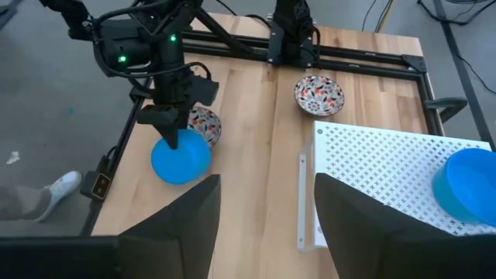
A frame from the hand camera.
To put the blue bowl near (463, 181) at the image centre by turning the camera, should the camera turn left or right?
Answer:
Right.
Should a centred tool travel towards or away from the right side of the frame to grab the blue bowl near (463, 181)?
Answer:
Towards.
